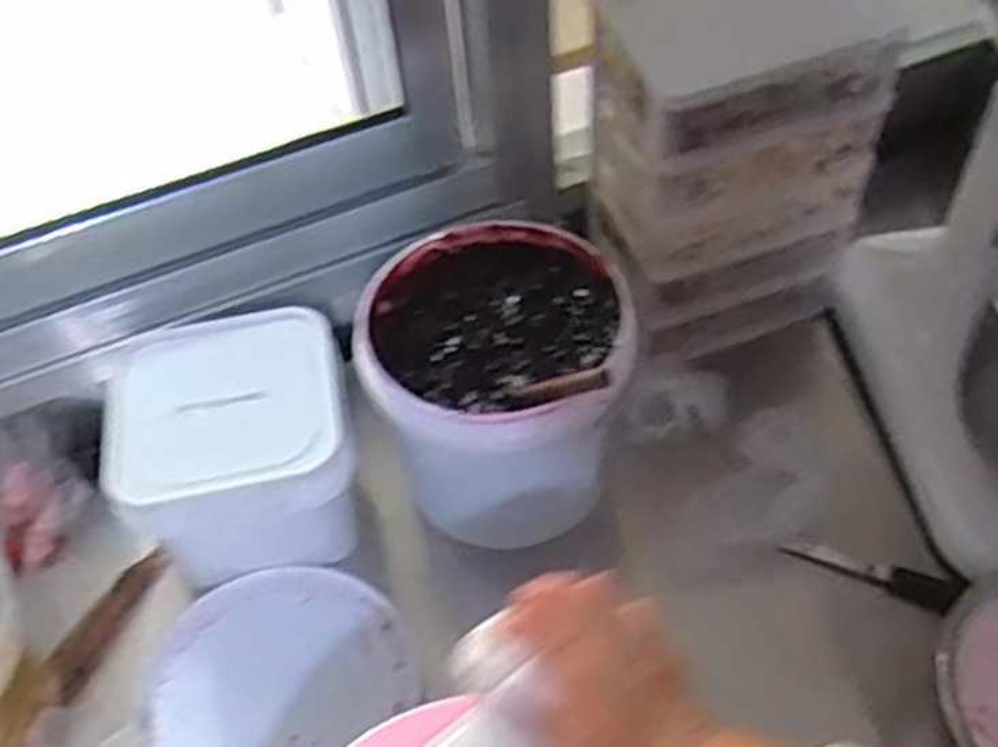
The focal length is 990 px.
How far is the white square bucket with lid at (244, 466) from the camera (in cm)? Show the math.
Opposite edges: (230, 317), (228, 580)
Actual span ≈ 20.8 cm
Apparent span = sqrt((230 - 228)^2 + (580 - 317)^2) = 263 px
Distance from the camera = focal length * actual span / apparent span = 990 * 20.8 / 263 = 78.3 cm
